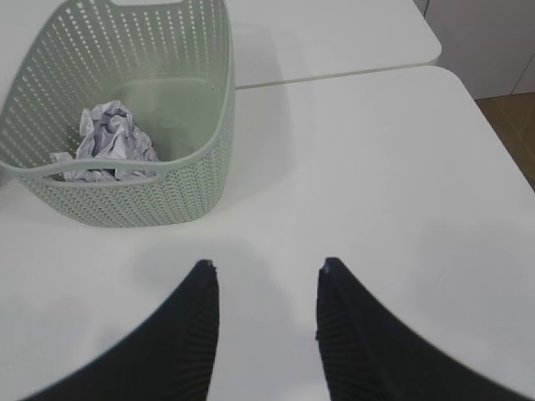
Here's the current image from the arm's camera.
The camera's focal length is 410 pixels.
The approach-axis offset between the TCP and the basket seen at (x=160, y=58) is 13.1 in.
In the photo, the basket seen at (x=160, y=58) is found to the left of the gripper.
